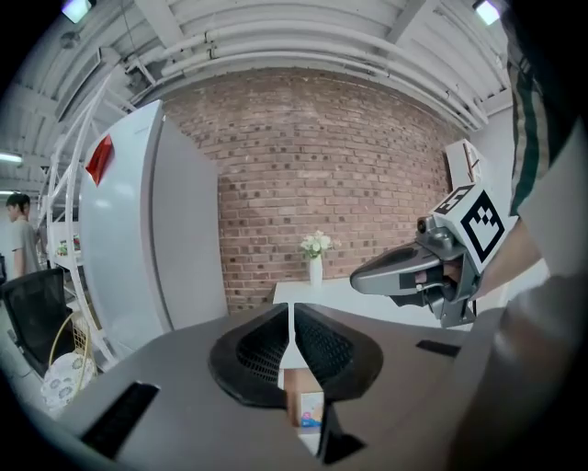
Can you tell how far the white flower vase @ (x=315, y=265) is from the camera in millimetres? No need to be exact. 821 millimeters, roughly.
